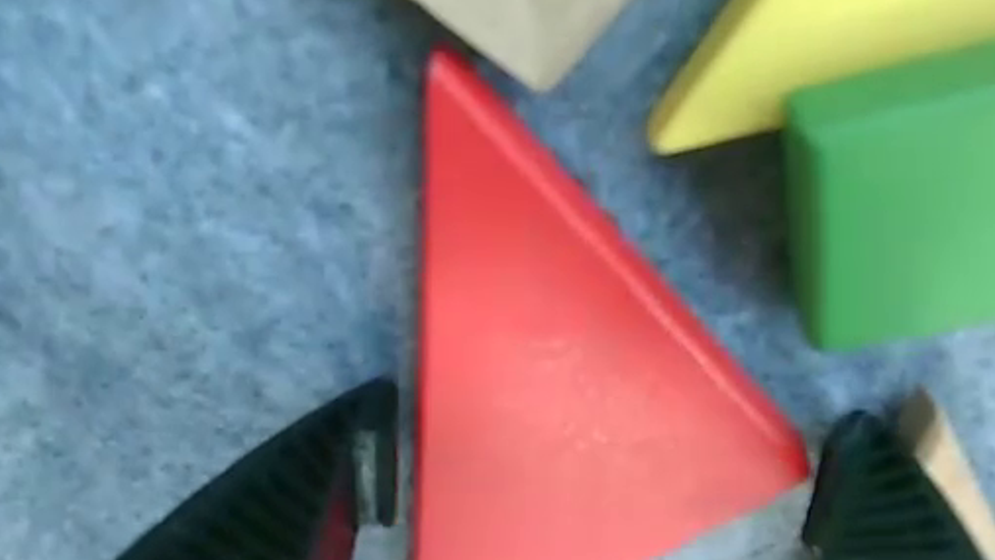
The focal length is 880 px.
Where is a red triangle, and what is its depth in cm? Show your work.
Position in the image: (593, 433)
Endpoints: (421, 363), (743, 372)
Apparent size = √((743 - 421)² + (372 - 363)²) = 322 px
Real size ≈ 3.8 cm
Depth = focal length · real size / apparent size = 880 · 3.8 / 322 = 10.4 cm
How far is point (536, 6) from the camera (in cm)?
8.4
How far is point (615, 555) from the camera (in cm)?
11.6
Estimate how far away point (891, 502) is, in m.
0.094
